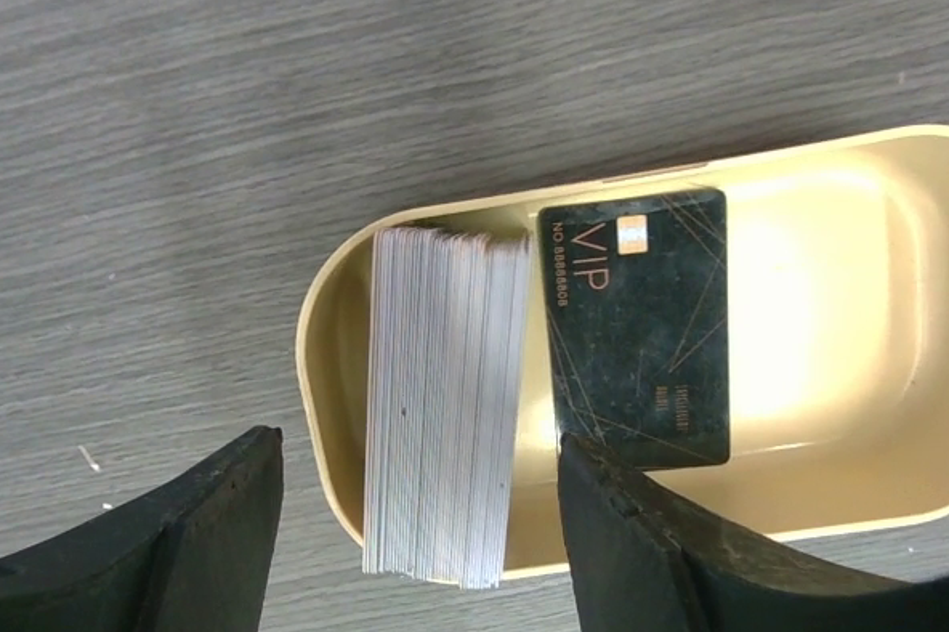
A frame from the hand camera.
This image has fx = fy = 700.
Operator: Which way should the gripper move sideways to bump into the black card at (635, 251), left or right, from the camera's view?
Options: right | left
Robot: right
Operator: Relative to the gripper in the camera image, which side does the black card at (635, 251) occupy, right or left?
Options: right | left
Robot: right
